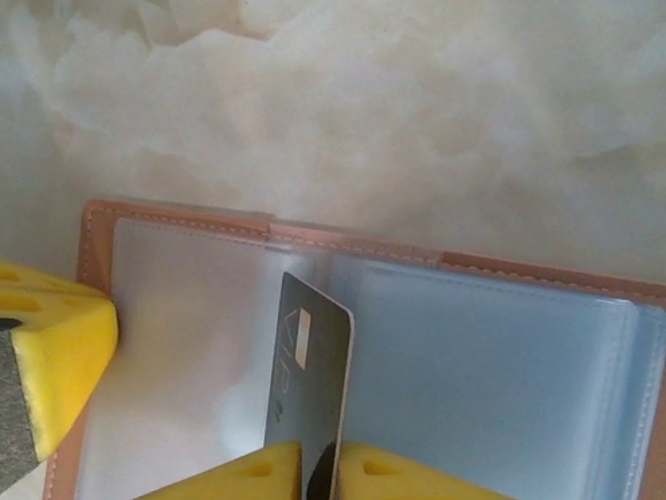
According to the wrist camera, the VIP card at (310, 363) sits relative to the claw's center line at 1.2cm up.
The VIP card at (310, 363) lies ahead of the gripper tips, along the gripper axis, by 1.5cm.
